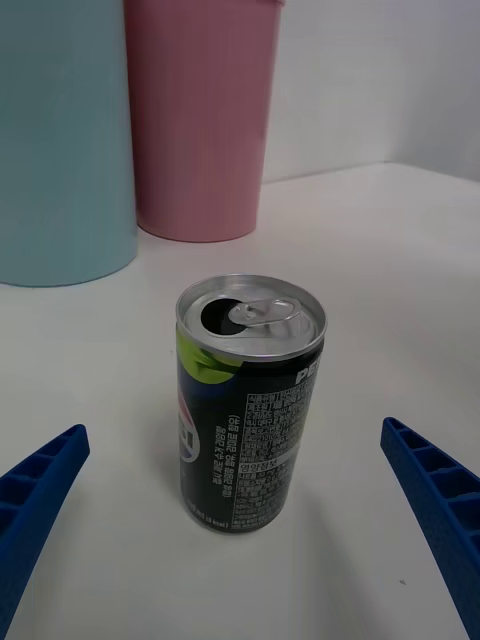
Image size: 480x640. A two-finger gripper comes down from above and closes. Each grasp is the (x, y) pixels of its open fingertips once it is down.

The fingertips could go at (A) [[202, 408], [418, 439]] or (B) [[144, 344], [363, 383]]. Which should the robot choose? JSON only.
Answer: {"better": "B", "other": "finger_hits_object"}

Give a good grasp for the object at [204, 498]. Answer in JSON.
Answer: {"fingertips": [[152, 362], [343, 378]]}

